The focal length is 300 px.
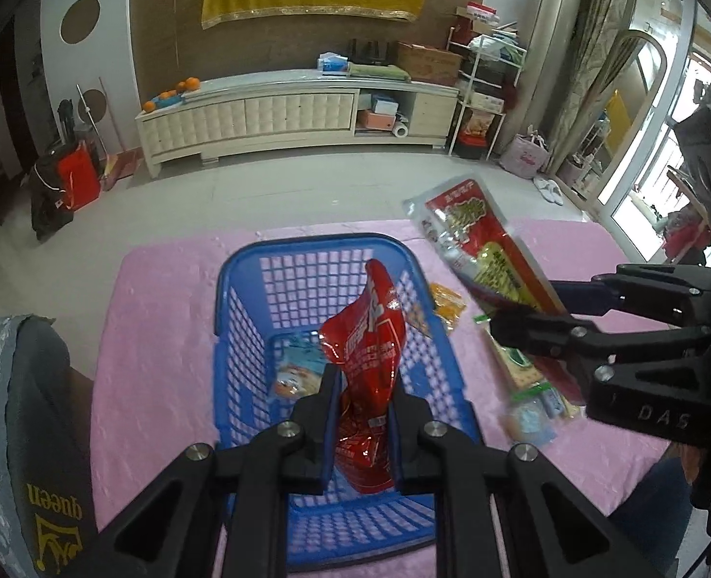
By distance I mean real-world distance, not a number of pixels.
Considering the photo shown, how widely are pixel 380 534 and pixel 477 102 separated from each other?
173.9 cm

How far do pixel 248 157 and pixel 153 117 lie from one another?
552 millimetres

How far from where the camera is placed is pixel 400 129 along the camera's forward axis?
4.714ft

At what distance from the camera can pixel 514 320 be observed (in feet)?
0.43

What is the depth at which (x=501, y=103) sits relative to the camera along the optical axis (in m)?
1.27

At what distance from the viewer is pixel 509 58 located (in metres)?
1.07

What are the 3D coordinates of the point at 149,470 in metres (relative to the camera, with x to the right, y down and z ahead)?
(-0.219, 0.190, 0.213)

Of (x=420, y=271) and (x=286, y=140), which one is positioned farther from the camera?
(x=286, y=140)

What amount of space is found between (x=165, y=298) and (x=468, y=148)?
1703 millimetres

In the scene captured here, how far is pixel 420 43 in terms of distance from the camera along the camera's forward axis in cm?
125.0

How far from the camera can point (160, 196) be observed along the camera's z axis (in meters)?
1.12

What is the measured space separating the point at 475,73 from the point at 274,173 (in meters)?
1.16

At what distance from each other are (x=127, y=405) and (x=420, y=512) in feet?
1.06

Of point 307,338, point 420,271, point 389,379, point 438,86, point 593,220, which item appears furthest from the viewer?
point 593,220

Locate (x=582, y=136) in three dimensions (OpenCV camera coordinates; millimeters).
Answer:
(1588, -1084, 1426)

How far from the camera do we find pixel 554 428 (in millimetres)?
285

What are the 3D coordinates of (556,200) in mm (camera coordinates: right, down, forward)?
(1214, -539, 1445)

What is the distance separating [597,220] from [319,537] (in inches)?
84.89

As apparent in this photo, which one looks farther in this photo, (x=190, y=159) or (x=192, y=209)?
(x=190, y=159)

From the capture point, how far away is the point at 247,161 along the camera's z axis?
4.280 ft

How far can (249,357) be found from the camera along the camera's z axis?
26.0 cm

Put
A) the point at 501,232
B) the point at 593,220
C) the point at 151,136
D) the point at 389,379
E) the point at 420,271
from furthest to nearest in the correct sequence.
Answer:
the point at 593,220
the point at 151,136
the point at 420,271
the point at 501,232
the point at 389,379

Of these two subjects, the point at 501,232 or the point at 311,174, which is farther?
the point at 311,174
